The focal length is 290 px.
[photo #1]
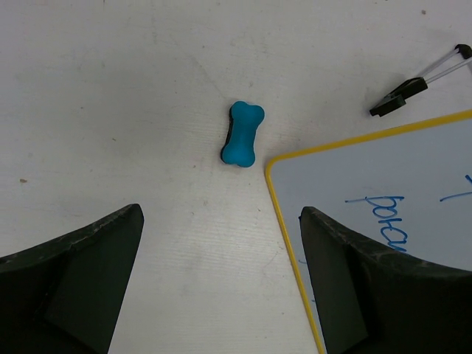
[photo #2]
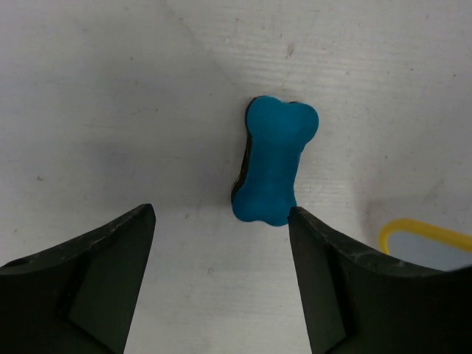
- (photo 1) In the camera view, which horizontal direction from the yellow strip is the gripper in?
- Left.
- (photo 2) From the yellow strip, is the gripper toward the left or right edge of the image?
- Left.
